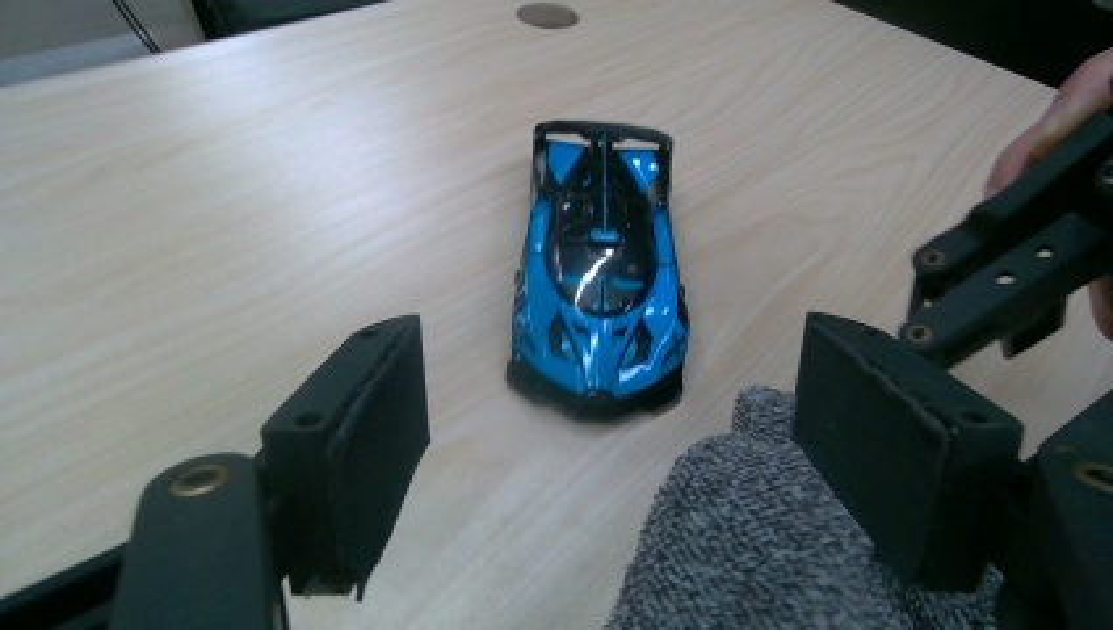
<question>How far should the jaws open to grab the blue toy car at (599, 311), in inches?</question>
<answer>The width across the blue toy car at (599, 311) works out to 2.5 in.</answer>
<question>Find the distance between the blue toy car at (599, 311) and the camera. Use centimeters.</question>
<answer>The blue toy car at (599, 311) sits 21.6 cm from the camera.</answer>
